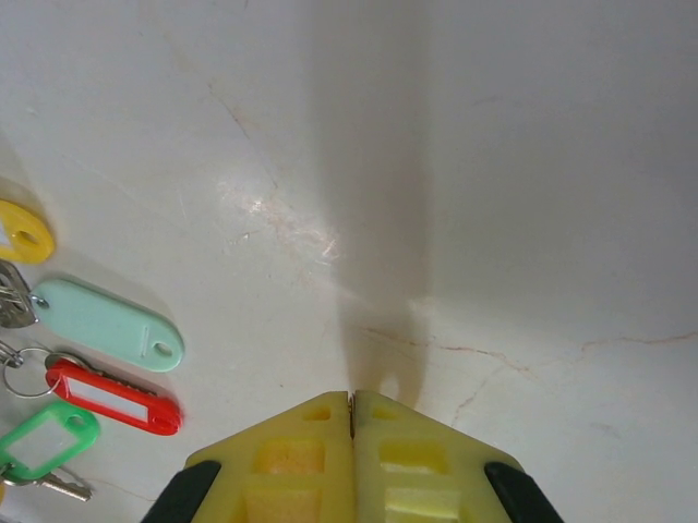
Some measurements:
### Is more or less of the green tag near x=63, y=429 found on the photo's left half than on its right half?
More

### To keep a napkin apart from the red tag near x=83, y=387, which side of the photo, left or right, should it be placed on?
Right

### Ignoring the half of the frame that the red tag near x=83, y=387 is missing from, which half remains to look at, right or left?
Left

